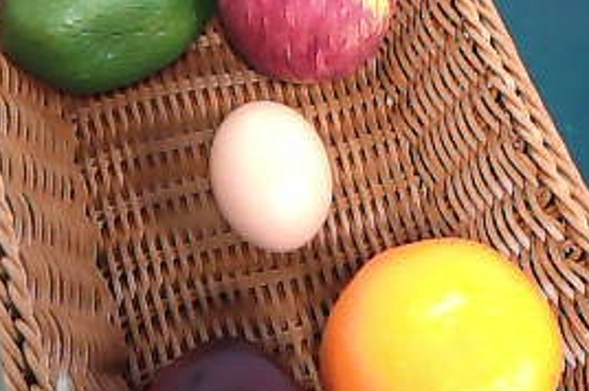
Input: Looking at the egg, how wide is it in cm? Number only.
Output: 4.3
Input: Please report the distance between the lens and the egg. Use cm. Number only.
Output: 35.0
